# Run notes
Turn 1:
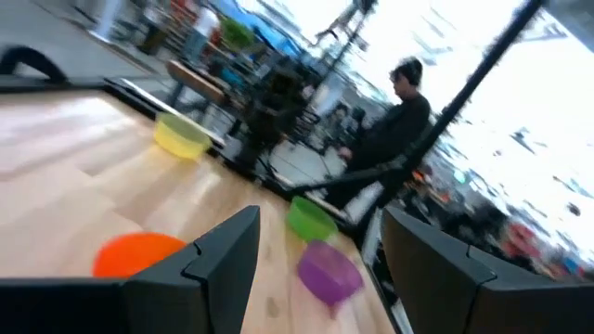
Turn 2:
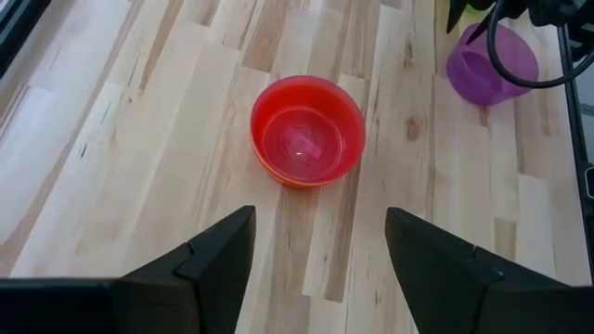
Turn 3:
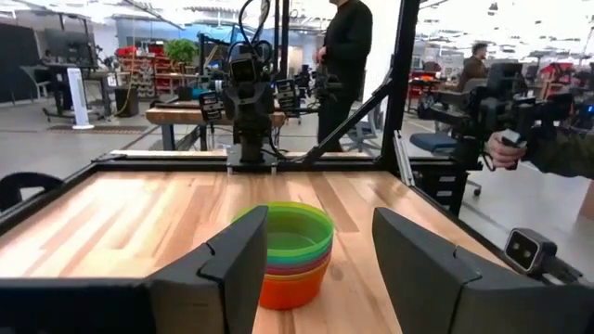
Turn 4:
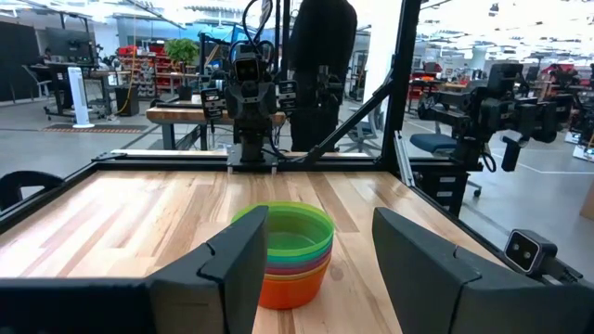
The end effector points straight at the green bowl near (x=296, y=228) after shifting 1.4 cm to the left and 13.8 cm down.
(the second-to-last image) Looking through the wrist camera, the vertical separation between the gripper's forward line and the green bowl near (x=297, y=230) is 13.9 cm down.
